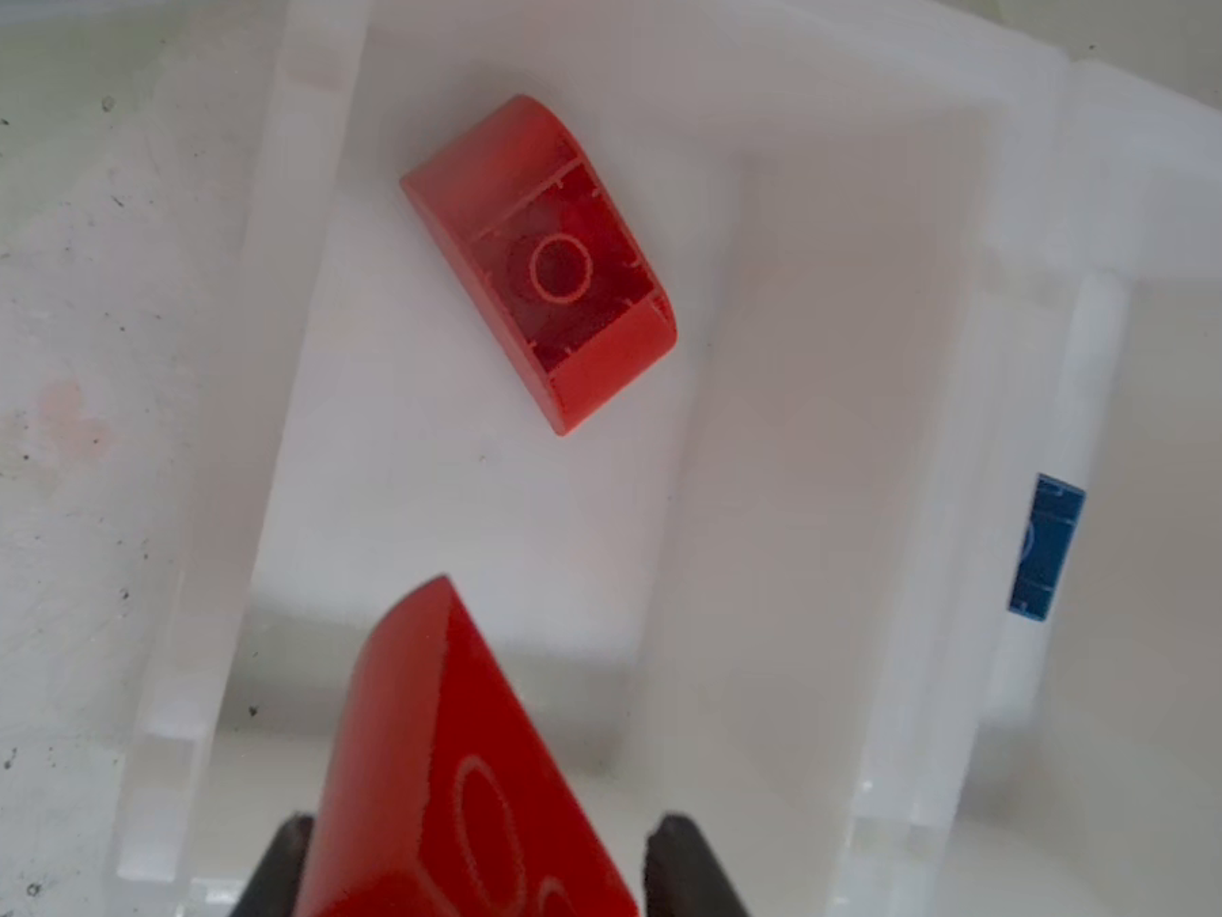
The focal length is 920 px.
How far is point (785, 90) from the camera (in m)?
0.16
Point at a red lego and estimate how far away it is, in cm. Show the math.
Location: (519, 212)
Edge pixels: (468, 130), (625, 383)
Apparent span = sqrt((625 - 468)^2 + (383 - 130)^2) = 298 px
True span ≈ 5.9 cm
Depth = focal length * true span / apparent span = 920 * 5.9 / 298 = 18.2 cm
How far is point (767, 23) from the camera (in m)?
0.14
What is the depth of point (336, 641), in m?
0.20
